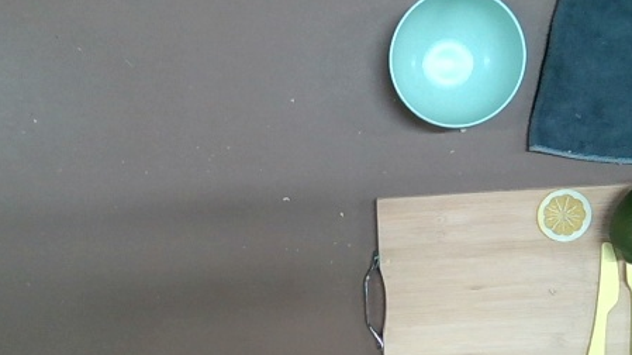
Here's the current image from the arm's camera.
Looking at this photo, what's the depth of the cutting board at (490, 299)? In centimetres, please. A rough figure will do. approximately 62 centimetres
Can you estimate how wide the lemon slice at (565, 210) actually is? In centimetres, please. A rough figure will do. approximately 6 centimetres
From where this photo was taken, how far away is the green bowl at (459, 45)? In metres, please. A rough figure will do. approximately 0.57 metres
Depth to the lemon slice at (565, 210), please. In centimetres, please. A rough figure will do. approximately 59 centimetres
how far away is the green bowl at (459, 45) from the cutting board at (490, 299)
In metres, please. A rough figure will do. approximately 0.28 metres
